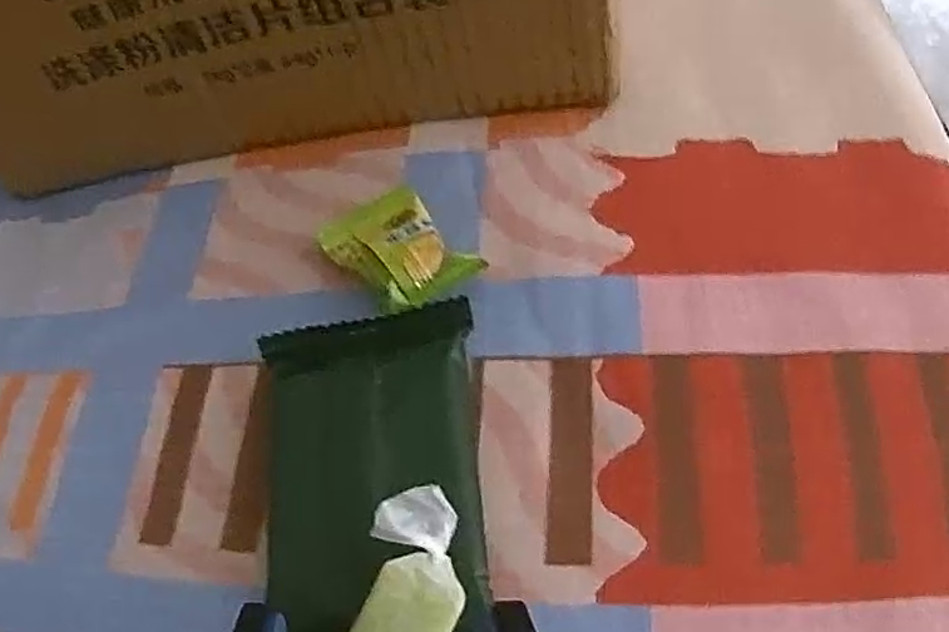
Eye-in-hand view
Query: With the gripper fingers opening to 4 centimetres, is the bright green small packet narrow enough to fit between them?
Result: yes
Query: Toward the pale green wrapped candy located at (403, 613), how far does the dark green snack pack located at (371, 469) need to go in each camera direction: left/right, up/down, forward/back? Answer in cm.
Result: right by 0.6 / down by 2.5 / back by 2.6
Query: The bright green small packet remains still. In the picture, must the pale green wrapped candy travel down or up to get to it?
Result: up
